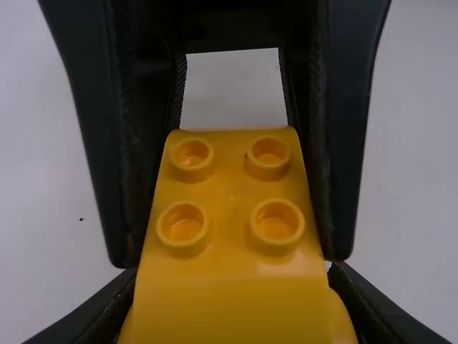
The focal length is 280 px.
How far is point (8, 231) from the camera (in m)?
0.119
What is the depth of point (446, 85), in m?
0.174
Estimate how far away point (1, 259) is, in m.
0.111
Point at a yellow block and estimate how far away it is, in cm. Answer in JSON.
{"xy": [232, 271], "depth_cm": 5.0}
